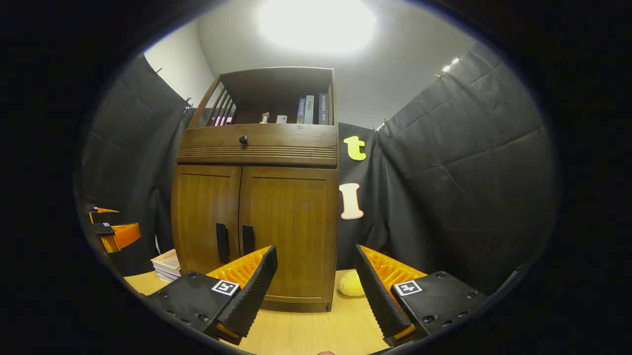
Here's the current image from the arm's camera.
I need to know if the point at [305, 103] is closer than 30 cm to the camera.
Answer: Nope
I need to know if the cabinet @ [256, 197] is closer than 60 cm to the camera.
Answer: Yep
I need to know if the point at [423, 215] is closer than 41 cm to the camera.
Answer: Nope
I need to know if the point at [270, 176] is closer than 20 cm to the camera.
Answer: Nope
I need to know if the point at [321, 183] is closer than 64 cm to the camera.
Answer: Yep
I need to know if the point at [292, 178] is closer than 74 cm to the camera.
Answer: Yep
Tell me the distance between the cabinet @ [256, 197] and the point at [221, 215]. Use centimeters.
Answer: Around 12.3 cm
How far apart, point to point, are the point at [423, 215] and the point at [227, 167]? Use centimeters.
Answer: Around 101.0 cm
